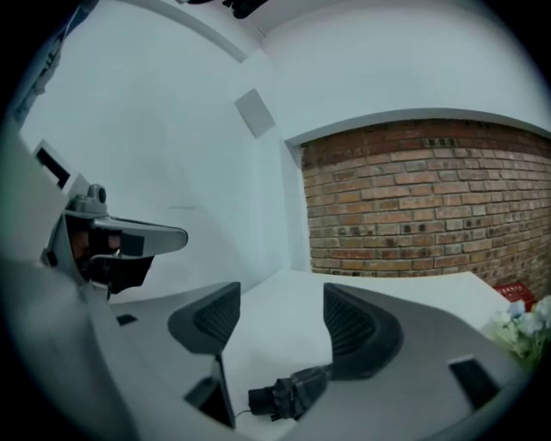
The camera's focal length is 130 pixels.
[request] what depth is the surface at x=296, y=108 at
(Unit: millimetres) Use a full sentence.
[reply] The z-distance from the camera to the surface at x=296, y=108 is 572 millimetres.
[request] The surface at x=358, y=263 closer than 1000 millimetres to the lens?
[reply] Yes
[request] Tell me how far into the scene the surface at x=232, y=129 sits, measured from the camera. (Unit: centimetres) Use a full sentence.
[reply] From where the picture was taken, the surface at x=232, y=129 is about 54.0 centimetres away.
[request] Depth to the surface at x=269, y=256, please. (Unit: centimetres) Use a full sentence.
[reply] Relative to the camera, the surface at x=269, y=256 sits at a depth of 63.8 centimetres.
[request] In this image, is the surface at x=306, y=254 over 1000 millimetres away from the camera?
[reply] No
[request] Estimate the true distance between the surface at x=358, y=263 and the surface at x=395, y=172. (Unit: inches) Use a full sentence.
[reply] A straight line from the surface at x=358, y=263 to the surface at x=395, y=172 would be 19.4 inches long.
